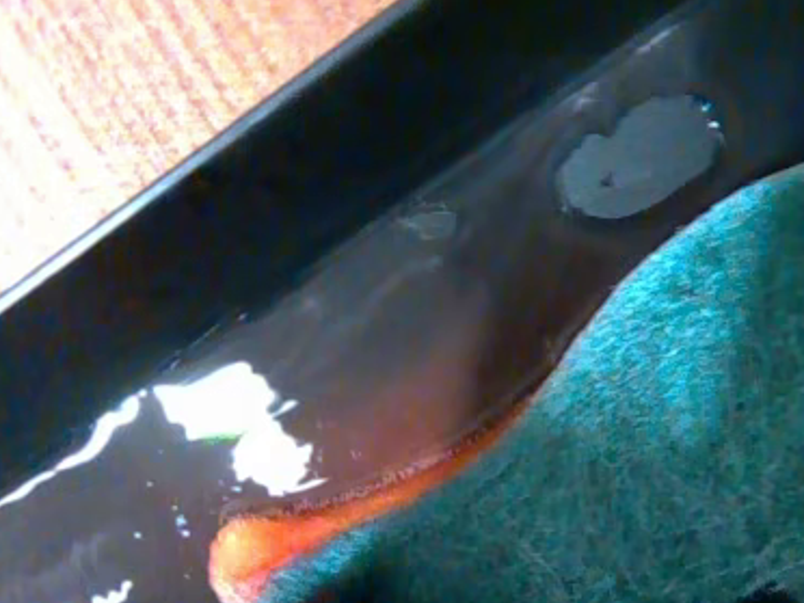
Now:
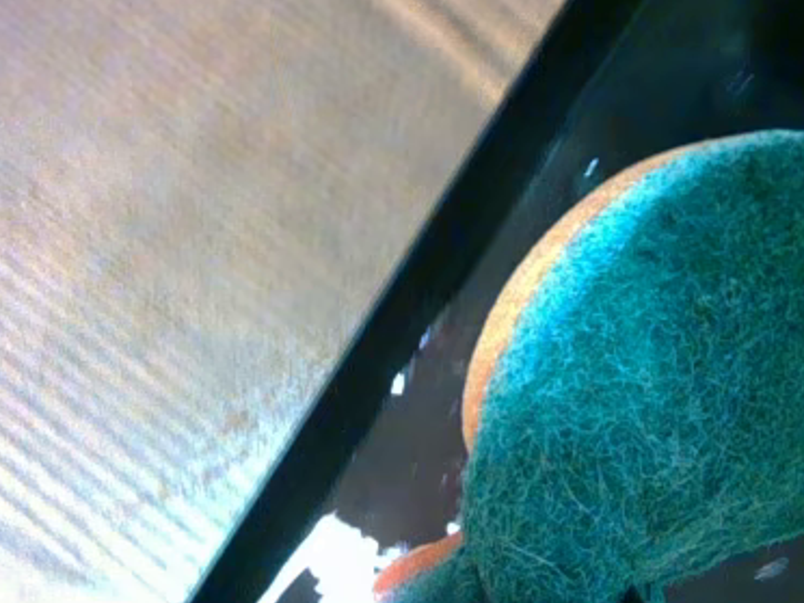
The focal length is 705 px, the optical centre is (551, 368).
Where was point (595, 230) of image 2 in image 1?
moved
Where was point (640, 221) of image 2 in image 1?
moved
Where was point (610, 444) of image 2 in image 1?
moved
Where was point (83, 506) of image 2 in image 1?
out of view
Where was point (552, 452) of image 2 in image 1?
moved
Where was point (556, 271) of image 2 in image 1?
moved
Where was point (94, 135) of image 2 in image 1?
out of view
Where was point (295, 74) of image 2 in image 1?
out of view
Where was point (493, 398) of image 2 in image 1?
moved
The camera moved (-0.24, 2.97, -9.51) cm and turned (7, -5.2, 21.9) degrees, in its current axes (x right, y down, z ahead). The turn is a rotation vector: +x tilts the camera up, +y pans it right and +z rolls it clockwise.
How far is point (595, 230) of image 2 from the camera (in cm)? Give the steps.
Same point in image 1: it moved, so can't triangulate
Depth by eye ≈ 8.0 cm
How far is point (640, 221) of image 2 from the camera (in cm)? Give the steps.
Same point in image 1: it moved, so can't triangulate
Depth by eye ≈ 7.8 cm
